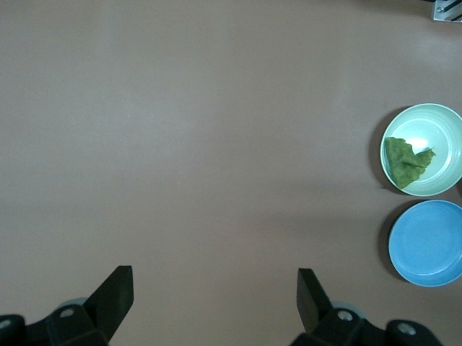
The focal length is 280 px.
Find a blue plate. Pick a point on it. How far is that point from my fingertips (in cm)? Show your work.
Where the fingertips would meet: at (215, 281), depth: about 16.4 cm
Blue plate: at (428, 244), depth: about 63.5 cm
Ahead = object depth - fingertip depth = 63.5 - 16.4 = 47.1 cm
Right of the fingertips: about 45.7 cm
Down from the fingertips: about 9.4 cm
Distance = sqrt(ahead^2 + right^2 + down^2) = sqrt(47.1^2 + 45.7^2 + 9.4^2) = 66.3 cm
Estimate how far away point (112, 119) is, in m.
0.59
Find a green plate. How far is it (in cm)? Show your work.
Position in the image: (442, 121)
Opposite edges: (420, 104), (420, 196)
Size in the image = 196 - 104 = 92 px
Real size: about 20.1 cm
Depth = focal length * real size / size in the image = 280 * 20.1 / 92 = 61.2 cm
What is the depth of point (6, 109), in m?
0.59
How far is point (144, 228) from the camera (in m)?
0.61
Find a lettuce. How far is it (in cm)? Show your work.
Position in the image: (403, 161)
Opposite edges: (396, 183), (411, 144)
Size in the image = sqrt((411 - 396)^2 + (183 - 144)^2) = 42 px
Real size: about 9.1 cm
Depth = focal length * real size / size in the image = 280 * 9.1 / 42 = 60.7 cm
